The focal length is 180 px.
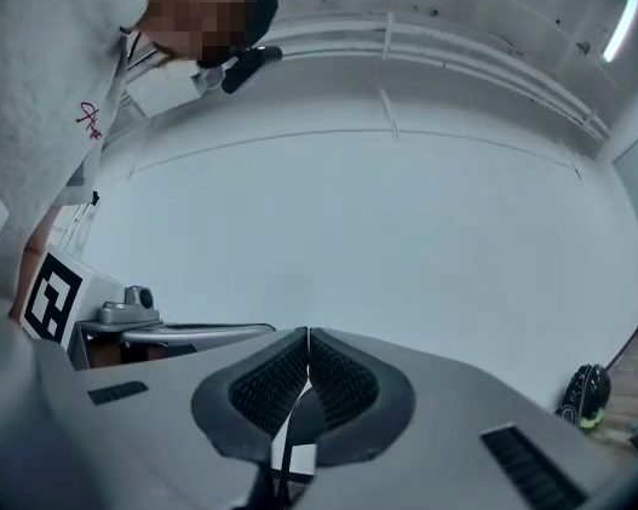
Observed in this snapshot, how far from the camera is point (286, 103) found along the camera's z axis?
1.116 metres

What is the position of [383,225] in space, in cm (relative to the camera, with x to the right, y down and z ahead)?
(30.7, -13.5, 84.4)

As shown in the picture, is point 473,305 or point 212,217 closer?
point 473,305

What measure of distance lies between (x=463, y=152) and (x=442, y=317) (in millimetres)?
1029

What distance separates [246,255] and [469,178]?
133.2 centimetres

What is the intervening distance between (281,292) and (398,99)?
5.157 feet

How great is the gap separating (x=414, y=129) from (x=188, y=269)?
1646 mm

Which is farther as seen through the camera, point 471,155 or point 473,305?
point 471,155

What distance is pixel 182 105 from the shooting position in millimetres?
1303

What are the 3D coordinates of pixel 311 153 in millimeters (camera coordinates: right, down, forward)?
(-39, -600, 984)

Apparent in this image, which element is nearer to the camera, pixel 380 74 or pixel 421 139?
pixel 421 139

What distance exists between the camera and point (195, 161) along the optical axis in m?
1.071

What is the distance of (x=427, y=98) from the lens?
105.3 centimetres

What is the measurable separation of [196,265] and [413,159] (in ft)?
4.494

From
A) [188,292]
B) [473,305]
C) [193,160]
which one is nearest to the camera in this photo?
[473,305]

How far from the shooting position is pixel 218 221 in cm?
93.5

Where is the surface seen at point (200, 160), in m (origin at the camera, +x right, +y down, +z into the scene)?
(-0.857, -0.672, 1.067)

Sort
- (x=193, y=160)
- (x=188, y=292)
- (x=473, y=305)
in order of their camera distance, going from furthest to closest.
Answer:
1. (x=193, y=160)
2. (x=188, y=292)
3. (x=473, y=305)

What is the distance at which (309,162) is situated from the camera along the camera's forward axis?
3.173 feet

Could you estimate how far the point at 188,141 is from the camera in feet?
3.727

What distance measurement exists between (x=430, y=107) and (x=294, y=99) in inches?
41.53

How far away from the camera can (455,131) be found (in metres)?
0.954

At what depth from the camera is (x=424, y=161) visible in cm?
91.2
